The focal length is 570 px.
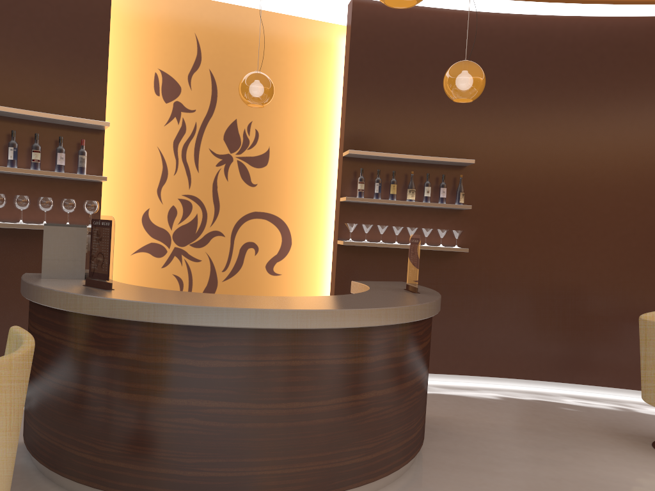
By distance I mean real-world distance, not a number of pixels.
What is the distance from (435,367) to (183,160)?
11.0ft

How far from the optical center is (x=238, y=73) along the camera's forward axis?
598 centimetres

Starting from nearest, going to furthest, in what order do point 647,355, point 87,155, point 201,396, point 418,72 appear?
point 201,396, point 647,355, point 87,155, point 418,72

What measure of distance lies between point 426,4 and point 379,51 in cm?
77

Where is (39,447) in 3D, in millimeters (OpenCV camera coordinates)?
(-1641, 1149, 3230)

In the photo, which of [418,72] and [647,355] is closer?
[647,355]

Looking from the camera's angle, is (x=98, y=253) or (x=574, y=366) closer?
(x=98, y=253)

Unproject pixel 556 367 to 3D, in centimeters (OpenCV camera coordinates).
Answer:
(234, 125, 578)

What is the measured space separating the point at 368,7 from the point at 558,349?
3925 millimetres

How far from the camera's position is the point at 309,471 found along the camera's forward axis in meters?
2.99

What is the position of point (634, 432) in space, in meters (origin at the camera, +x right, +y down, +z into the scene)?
(2.53, 1.54, 4.67)

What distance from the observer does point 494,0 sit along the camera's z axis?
5628 millimetres

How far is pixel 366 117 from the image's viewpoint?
222 inches

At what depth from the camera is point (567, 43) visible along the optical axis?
5.70 metres

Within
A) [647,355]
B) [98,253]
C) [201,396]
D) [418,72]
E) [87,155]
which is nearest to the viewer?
[201,396]

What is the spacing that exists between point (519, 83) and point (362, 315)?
3795 millimetres

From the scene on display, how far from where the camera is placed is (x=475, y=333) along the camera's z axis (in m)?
5.82

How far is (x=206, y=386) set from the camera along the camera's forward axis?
112 inches

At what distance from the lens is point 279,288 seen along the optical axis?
624 cm

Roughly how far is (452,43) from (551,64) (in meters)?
1.01

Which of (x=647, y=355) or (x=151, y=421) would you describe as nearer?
(x=151, y=421)

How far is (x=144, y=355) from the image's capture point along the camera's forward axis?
2.87 m

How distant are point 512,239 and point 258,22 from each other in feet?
11.5
